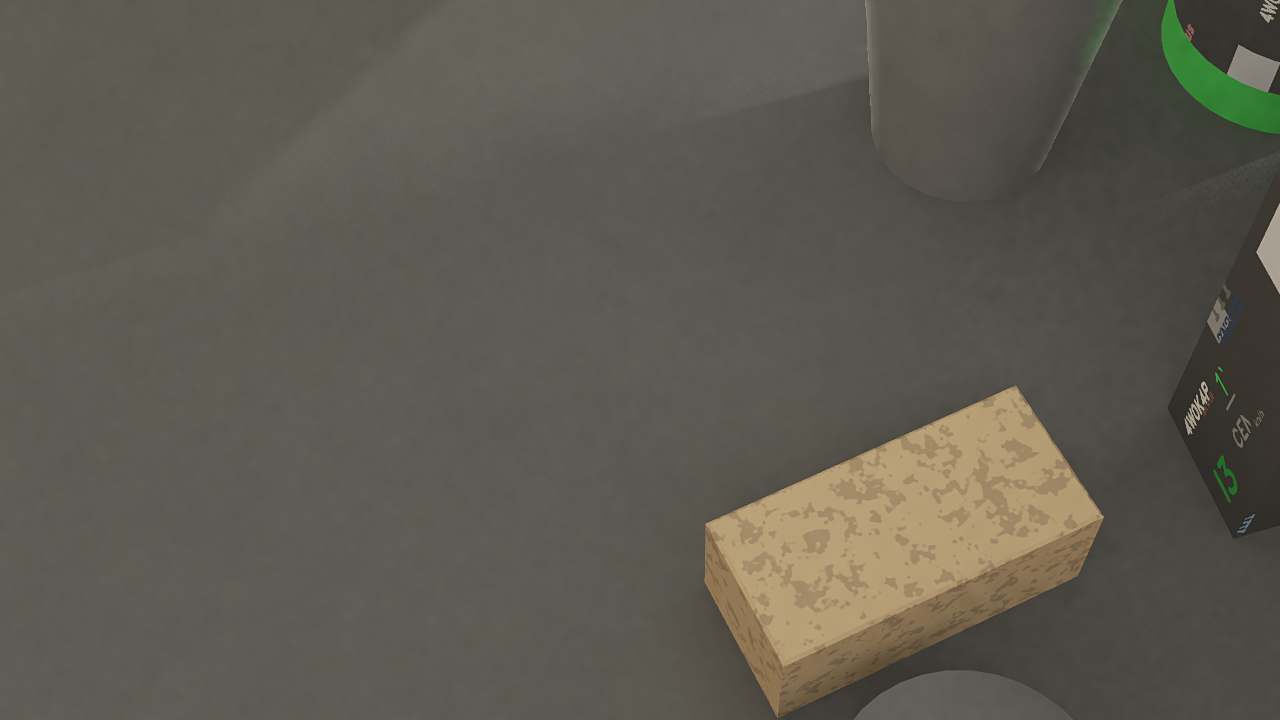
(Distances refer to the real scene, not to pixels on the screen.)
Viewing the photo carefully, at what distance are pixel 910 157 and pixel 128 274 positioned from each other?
19.6 cm

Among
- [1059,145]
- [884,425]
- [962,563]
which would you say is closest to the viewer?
[962,563]

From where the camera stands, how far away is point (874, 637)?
38.2 cm

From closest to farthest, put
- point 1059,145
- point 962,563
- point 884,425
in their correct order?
point 962,563 → point 884,425 → point 1059,145

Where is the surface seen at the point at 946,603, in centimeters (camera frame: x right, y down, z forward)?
(6.4, 5.1, 38.5)

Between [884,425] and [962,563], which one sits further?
[884,425]

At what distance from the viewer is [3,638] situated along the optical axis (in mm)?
412

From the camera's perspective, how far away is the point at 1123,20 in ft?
1.616

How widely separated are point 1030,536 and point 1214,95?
0.498 feet

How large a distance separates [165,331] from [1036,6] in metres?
0.219

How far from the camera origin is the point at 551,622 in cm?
41.0

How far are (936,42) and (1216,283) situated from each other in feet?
0.330

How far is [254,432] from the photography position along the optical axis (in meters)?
0.436

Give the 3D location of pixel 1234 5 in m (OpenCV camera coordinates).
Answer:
(0.143, -0.085, 0.446)

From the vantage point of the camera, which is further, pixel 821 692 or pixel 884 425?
pixel 884 425

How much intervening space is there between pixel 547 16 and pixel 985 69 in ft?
0.451

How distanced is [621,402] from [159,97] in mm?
154

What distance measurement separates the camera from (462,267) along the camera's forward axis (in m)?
0.458

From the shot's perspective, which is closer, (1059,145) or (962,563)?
(962,563)

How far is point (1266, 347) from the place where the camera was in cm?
37.5

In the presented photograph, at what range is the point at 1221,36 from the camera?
457 millimetres

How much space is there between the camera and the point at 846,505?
38.7 centimetres

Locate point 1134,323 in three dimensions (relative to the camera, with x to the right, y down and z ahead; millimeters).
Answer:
(119, -9, 445)
